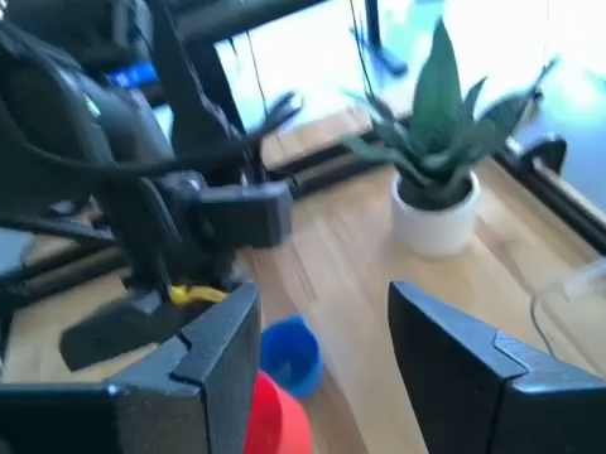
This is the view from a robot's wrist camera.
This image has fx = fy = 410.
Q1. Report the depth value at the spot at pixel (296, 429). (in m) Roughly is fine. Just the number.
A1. 0.25

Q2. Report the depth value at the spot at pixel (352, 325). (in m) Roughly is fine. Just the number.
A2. 0.46

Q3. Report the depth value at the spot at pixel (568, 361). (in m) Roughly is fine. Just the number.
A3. 0.39

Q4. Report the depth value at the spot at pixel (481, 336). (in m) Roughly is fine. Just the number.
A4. 0.07

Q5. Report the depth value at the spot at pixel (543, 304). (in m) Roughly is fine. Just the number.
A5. 0.44

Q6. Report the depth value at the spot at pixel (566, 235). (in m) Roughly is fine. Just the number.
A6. 0.48

